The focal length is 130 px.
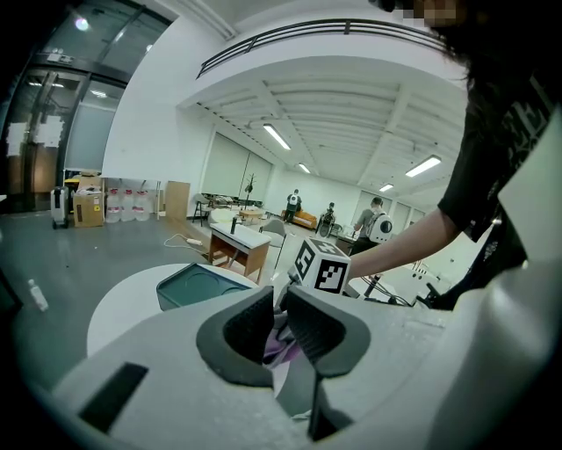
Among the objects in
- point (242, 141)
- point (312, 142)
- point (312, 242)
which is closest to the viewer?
point (312, 242)

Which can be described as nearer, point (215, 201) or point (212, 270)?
point (212, 270)

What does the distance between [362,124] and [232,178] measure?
388.2cm

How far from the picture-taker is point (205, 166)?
3096mm

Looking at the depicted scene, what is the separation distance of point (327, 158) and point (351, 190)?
1493 mm

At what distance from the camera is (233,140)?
11.768 ft

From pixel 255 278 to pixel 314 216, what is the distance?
3.574 m

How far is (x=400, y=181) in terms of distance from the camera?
3.276m

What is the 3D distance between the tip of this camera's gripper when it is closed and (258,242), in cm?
124.7

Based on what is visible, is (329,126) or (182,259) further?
(329,126)

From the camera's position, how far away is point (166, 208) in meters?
2.477

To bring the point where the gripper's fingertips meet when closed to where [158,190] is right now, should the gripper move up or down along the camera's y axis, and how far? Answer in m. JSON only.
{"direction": "up", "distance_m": 0.649}

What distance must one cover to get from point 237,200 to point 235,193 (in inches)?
11.35

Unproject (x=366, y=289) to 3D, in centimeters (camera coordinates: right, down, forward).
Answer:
(69.8, 54.6, 89.8)

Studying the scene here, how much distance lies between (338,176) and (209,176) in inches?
166.53

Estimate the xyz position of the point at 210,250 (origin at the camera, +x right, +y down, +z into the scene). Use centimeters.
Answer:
(-84.8, 34.7, 148.3)

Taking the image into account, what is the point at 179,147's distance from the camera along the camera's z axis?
236.6cm

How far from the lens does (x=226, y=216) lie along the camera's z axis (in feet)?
11.329

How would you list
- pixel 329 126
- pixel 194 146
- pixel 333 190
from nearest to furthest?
pixel 329 126
pixel 194 146
pixel 333 190

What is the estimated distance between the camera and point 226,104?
7.171 feet

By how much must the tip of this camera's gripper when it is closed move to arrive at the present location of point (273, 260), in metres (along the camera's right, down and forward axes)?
(-0.140, 0.683, 2.379)

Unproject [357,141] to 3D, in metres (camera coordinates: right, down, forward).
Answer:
(1.671, -1.756, 2.369)

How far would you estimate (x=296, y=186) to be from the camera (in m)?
4.791

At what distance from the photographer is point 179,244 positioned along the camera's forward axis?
5.176 feet

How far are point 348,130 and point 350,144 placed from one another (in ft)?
1.858

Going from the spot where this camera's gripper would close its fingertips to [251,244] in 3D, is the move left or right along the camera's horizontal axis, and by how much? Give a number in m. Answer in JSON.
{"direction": "left", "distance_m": 0.280}
